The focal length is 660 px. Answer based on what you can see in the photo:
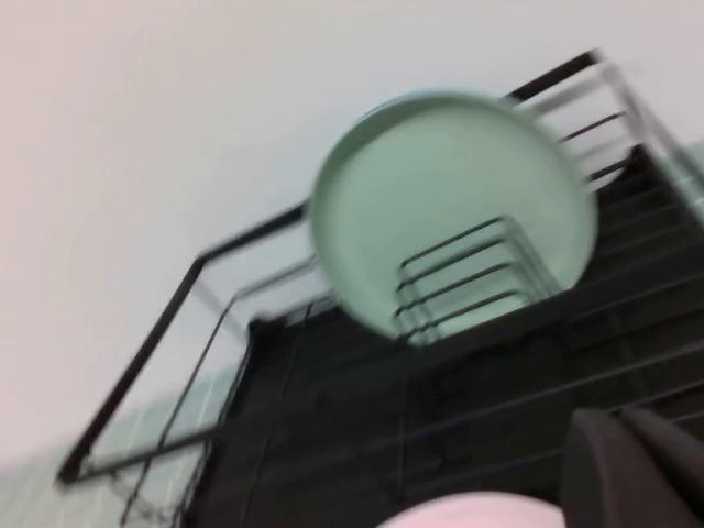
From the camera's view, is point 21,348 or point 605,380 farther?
point 21,348

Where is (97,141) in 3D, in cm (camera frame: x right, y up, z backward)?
(-24.2, 12.9, -66.0)

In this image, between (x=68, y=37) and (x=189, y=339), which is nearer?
(x=68, y=37)

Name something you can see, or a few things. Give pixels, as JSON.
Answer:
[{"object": "pale pink plate", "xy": [462, 515]}, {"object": "rack", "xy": [330, 418]}]

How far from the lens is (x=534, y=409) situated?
1.424 ft

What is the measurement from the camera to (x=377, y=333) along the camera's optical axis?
61.0 centimetres

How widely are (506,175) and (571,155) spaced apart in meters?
0.046

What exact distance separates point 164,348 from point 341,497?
1.389ft

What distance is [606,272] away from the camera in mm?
498

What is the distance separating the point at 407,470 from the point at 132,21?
44.6cm

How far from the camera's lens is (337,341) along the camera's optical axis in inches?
25.09

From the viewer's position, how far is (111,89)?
24.76 inches

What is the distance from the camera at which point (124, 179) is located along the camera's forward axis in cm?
68.0

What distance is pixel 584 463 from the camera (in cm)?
10.2

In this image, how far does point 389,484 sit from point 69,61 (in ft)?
1.553

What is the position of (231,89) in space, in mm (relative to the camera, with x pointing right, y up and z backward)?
(-102, 167, -612)

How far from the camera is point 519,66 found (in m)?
0.565

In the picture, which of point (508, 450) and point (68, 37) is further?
point (68, 37)
